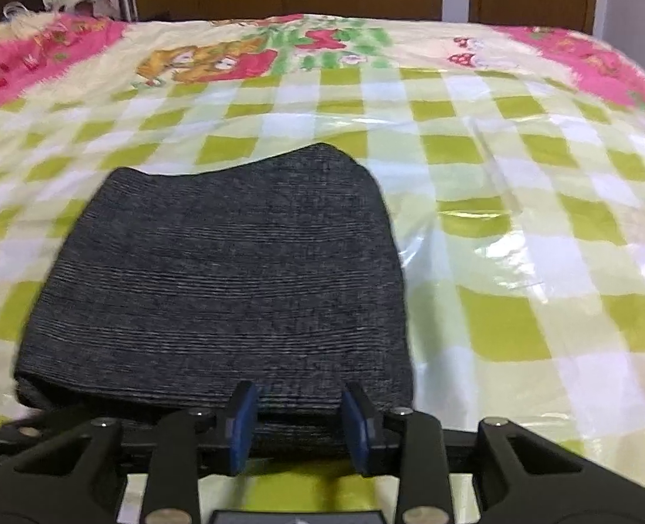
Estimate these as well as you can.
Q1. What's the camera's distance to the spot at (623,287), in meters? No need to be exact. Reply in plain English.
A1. Relative to the camera, the spot at (623,287) sits at a depth of 0.27 meters.

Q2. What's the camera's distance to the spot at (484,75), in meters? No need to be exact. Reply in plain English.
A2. Relative to the camera, the spot at (484,75) sits at a depth of 0.56 meters.

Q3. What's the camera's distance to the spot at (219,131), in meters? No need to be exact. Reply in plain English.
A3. Relative to the camera, the spot at (219,131) sits at a depth of 0.46 meters.

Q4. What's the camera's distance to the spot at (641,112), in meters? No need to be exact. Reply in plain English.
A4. Relative to the camera, the spot at (641,112) sits at a depth of 0.57 meters.

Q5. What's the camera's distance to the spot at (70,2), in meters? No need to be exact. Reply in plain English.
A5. Relative to the camera, the spot at (70,2) sits at a depth of 1.30 meters.

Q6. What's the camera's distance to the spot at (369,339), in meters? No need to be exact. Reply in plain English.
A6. Relative to the camera, the spot at (369,339) sits at a depth of 0.20 meters.

